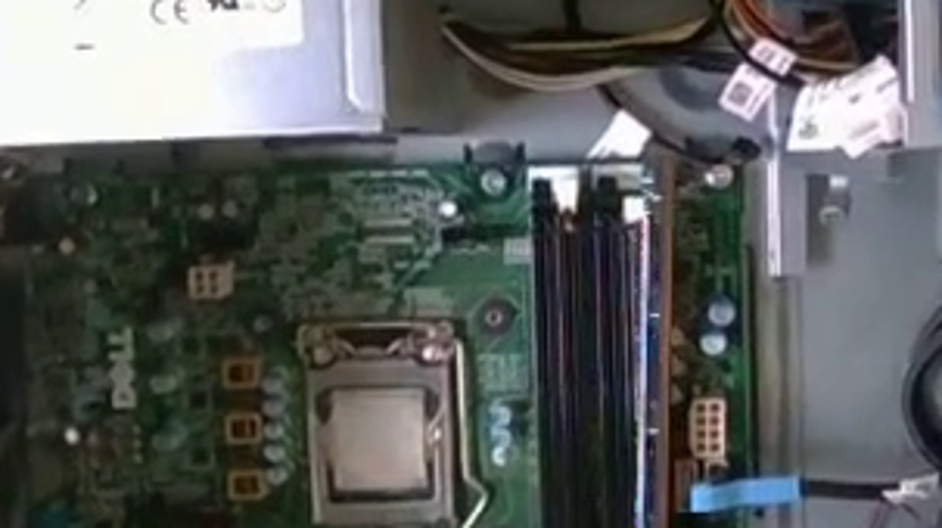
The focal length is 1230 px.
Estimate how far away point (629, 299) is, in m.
0.39
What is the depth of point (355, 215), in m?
0.40
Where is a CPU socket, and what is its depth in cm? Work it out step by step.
Location: (383, 383)
Opposite edges: (382, 324), (382, 526)
Size in the image = 526 - 324 = 202 px
Physical size ~ 6.6 cm
Depth = focal length * physical size / size in the image = 1230 * 6.6 / 202 = 40.2 cm
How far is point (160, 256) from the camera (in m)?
0.40
